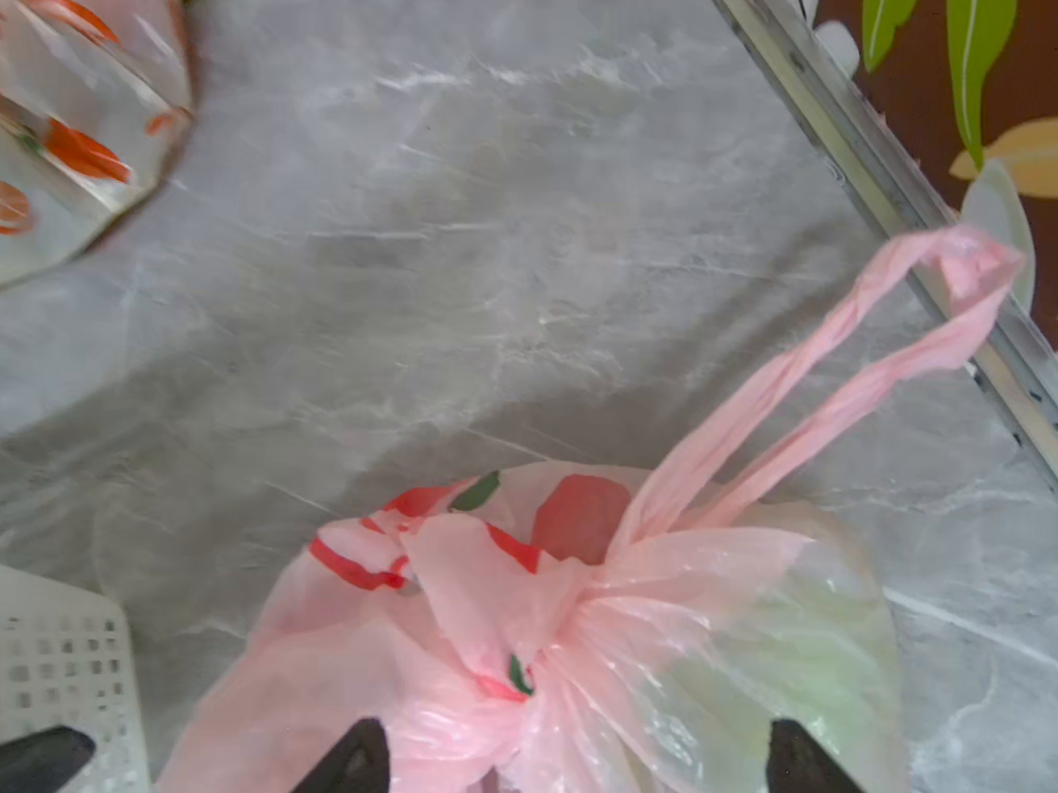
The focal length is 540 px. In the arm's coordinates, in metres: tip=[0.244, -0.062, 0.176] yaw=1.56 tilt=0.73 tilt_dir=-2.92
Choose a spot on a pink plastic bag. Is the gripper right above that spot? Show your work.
Pink plastic bag: pixel (577, 628)
Spot straight below the gripper: (618, 687)
Error right in the picture ≈ -0.012 m
Error up in the picture ≈ 0.015 m
Picture right, in the arm's axes = (cos(yaw), sin(yaw)) = (cos(1.56), sin(1.56)) = (0.011, 1.000)
Picture up, in the arm's axes = (-sin(yaw), cos(yaw)) = (-1.000, 0.011)
Move = error right × picture right + error up × picture up = -0.012 × (0.011, 1.000) + 0.015 × (-1.000, 0.011) = (-0.015, -0.012) m
Goal = tip + move = (0.244, -0.062) + (-0.015, -0.012) = (0.229, -0.074) m
Distance to move = √((-0.015)² + (-0.012)²) = 0.019 m
Lined up (within 0.02 m)? 0.019 < 0.02, so yes
